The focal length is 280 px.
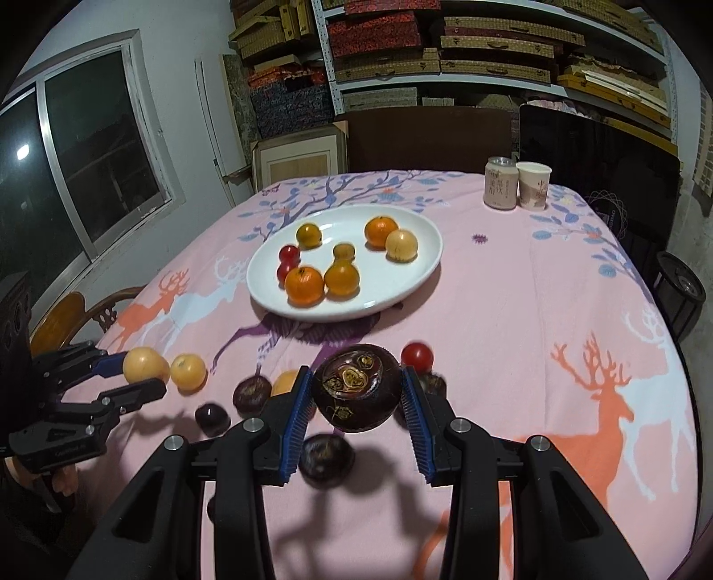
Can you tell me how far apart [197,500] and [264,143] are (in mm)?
1801

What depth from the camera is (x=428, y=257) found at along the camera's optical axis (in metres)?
0.328

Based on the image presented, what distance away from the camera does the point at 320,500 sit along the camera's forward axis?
164mm

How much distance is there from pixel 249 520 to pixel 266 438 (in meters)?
0.032

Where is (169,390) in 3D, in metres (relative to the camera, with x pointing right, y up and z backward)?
(-0.222, -0.101, -0.254)

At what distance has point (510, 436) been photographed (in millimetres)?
172

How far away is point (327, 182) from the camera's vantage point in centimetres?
66.2

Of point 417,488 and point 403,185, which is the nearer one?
point 417,488

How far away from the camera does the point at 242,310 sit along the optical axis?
0.338 metres

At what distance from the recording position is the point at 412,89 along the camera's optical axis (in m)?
1.030

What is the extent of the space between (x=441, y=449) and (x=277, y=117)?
6.120 feet

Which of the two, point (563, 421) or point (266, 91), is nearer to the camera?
point (563, 421)

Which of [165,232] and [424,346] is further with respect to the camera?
[165,232]

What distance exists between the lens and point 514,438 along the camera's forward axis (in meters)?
0.169

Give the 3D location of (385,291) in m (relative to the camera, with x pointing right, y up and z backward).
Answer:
(0.031, 0.015, -0.312)

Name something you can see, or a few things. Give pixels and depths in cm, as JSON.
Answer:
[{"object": "dark purple mangosteen", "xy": [355, 387], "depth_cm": 10.8}, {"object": "pink worktop", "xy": [512, 285], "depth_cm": 29.4}]

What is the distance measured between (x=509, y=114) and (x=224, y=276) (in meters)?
1.327

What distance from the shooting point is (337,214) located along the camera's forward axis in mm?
441
